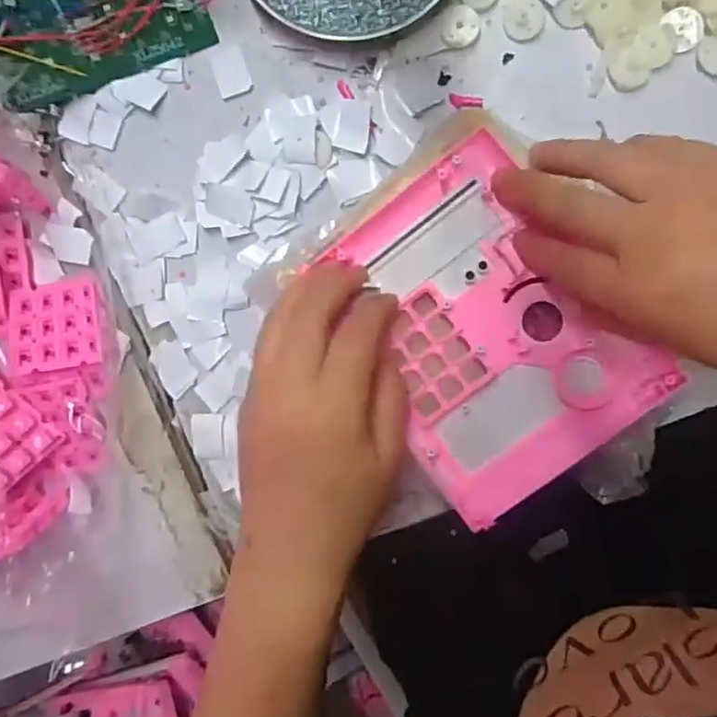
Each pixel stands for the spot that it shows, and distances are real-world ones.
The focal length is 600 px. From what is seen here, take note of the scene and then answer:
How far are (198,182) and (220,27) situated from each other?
0.09 m

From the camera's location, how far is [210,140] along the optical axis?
35.5 cm

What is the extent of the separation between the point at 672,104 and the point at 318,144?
20.4 cm

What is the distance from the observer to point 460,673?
1.434 feet

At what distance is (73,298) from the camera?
35.7 centimetres

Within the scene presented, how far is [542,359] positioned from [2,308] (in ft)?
1.01

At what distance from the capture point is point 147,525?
0.39 m

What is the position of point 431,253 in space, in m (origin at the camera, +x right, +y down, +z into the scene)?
(0.040, -0.058, 0.318)

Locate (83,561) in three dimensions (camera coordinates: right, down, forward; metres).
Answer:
(-0.164, 0.119, 0.398)

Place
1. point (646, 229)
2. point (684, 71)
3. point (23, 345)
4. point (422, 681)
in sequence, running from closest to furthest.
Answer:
point (646, 229) → point (684, 71) → point (23, 345) → point (422, 681)

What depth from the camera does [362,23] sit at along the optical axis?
0.32 metres

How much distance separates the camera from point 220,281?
0.37 metres

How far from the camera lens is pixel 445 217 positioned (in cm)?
31.1

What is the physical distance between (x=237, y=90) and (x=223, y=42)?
2.9 cm

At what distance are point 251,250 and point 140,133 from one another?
9.9cm

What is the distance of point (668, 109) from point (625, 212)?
133 mm

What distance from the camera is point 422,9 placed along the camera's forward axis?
0.31 m

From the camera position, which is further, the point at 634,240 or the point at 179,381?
the point at 179,381

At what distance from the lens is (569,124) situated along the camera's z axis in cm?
32.0

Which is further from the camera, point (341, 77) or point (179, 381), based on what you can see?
point (179, 381)

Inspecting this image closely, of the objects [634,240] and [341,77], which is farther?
[341,77]

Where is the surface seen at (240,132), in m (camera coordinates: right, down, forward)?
(-0.070, -0.137, 0.352)

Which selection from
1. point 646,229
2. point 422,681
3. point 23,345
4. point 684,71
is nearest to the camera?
point 646,229
